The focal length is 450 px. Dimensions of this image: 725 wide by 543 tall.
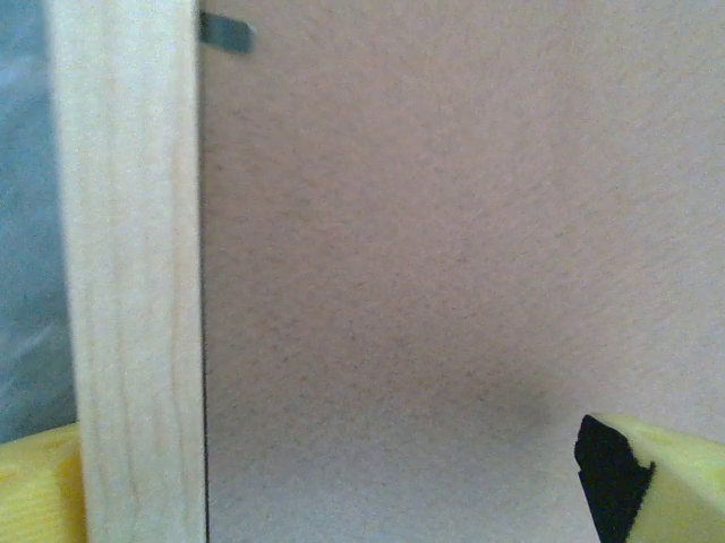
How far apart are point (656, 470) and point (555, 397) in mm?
54

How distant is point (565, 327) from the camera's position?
0.12 meters

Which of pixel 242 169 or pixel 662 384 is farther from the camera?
pixel 662 384

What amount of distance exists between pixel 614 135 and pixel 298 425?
105 millimetres

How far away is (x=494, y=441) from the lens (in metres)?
0.12

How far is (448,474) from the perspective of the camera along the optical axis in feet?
0.39

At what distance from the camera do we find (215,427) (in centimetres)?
9.8

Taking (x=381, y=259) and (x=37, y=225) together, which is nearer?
(x=37, y=225)

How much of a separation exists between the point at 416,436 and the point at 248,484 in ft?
0.14

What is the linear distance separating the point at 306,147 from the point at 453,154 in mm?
33

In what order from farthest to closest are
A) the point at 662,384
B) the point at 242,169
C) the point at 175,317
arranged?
the point at 662,384 > the point at 242,169 > the point at 175,317

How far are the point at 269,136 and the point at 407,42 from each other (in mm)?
35

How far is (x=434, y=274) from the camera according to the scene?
0.345 ft

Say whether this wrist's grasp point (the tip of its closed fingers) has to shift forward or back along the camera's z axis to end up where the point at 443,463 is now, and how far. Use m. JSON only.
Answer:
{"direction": "forward", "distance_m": 0.023}

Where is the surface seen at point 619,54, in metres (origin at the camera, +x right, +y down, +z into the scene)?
(0.063, -0.053, 0.106)

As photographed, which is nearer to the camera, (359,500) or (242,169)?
(242,169)

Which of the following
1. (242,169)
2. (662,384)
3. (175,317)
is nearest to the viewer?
(175,317)

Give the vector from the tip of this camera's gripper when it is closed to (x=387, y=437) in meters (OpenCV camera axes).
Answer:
(0.007, 0.006, 0.017)

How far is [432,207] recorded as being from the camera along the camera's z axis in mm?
101

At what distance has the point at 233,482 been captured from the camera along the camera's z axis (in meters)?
0.10

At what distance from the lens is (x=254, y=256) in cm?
9.3

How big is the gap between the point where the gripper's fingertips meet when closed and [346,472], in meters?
0.02

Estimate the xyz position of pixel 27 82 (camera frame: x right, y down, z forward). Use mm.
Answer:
(-56, -33, 76)

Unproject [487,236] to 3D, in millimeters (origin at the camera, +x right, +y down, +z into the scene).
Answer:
(31, -9, 107)

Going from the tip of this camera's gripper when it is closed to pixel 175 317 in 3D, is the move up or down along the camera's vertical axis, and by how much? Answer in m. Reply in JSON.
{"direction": "up", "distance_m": 0.028}

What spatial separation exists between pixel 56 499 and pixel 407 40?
0.340 feet

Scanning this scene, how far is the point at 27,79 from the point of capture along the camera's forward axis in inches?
2.98
